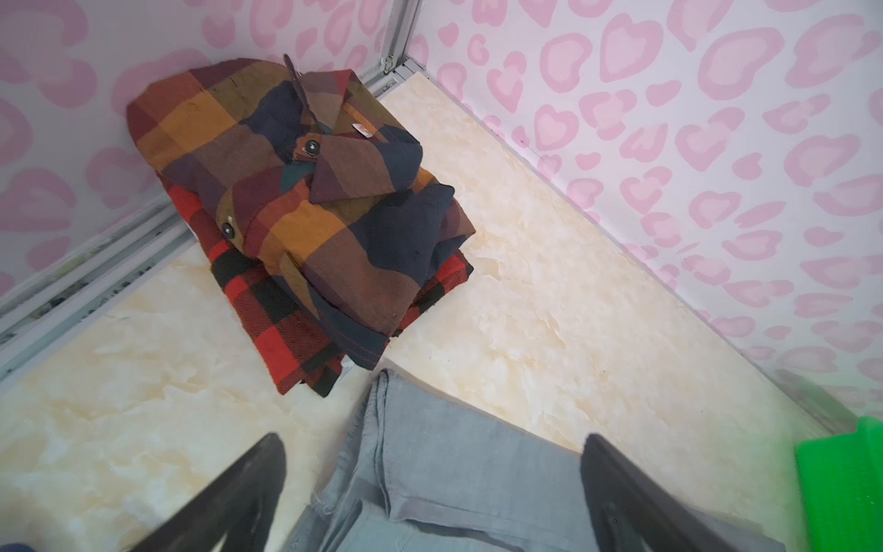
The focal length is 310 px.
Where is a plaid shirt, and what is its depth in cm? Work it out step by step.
Location: (295, 159)
Opposite edges: (194, 69), (425, 288)
Apparent span = √((425 − 194)² + (288 − 69)²) = 318 px
True span ≈ 27.9 cm
Distance from the camera = focal length × true span ÷ apparent span = 310 × 27.9 ÷ 318 = 27.2 cm
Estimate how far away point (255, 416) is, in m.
0.263
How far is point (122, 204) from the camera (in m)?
0.307
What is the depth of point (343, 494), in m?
0.236
